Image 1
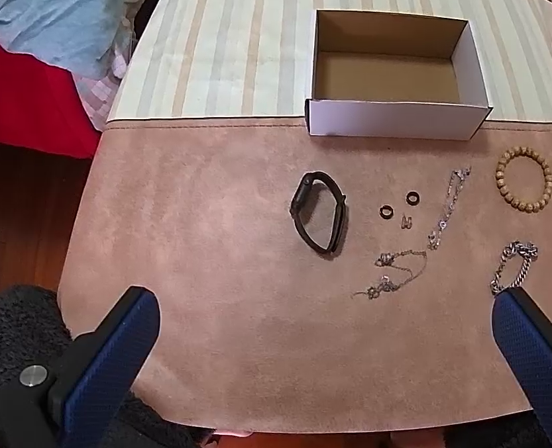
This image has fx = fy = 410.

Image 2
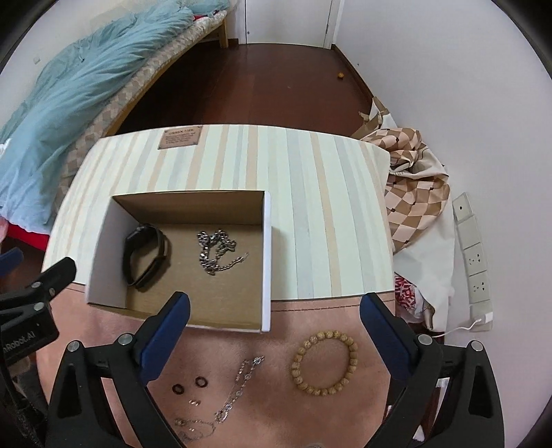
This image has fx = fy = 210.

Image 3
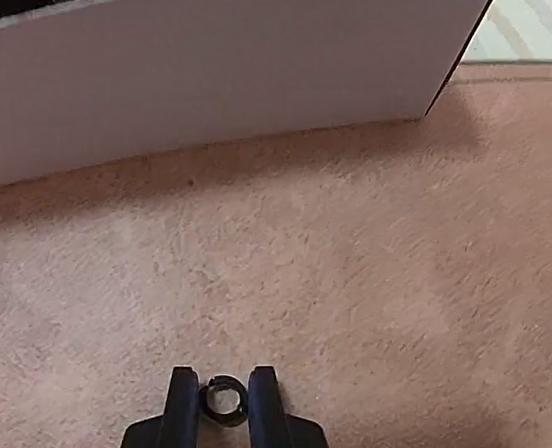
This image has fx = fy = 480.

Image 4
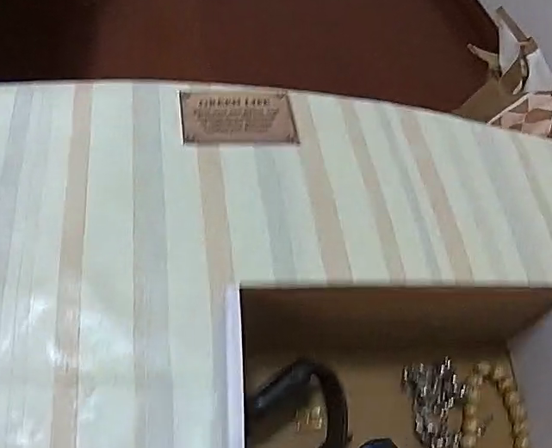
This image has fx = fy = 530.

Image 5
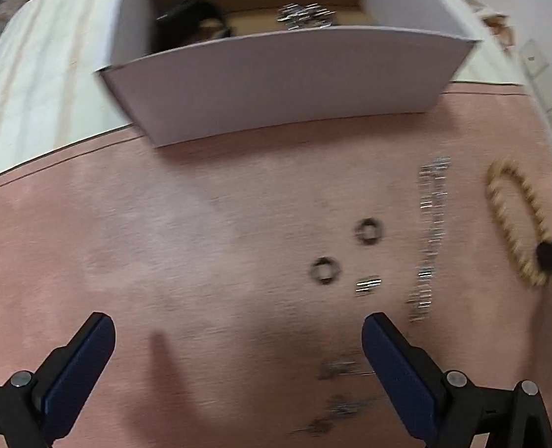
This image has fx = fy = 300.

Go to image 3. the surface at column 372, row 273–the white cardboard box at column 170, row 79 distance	8.4 centimeters.
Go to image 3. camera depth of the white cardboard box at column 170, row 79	12.4 centimeters.
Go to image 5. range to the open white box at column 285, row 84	13.0 centimeters.
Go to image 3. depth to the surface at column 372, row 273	14.8 centimeters.
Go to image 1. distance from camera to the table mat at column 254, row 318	37.3 centimeters.
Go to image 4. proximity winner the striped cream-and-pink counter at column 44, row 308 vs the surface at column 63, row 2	The striped cream-and-pink counter at column 44, row 308.
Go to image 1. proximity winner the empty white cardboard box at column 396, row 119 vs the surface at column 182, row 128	The empty white cardboard box at column 396, row 119.
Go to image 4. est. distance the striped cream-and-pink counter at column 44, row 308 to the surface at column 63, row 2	112.1 centimeters.
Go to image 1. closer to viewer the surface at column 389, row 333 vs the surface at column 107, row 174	The surface at column 389, row 333.
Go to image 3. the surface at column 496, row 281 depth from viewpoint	15.1 centimeters.
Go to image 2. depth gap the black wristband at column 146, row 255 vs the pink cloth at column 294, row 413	5.8 centimeters.
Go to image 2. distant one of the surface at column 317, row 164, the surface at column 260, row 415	The surface at column 317, row 164.
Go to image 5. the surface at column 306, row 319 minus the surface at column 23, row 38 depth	-5.2 centimeters.
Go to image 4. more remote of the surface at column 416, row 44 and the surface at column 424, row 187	The surface at column 416, row 44.
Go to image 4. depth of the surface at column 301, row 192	31.8 centimeters.
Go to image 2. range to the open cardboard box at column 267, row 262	16.1 centimeters.
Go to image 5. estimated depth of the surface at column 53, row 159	15.8 centimeters.
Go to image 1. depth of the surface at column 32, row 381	7.3 centimeters.
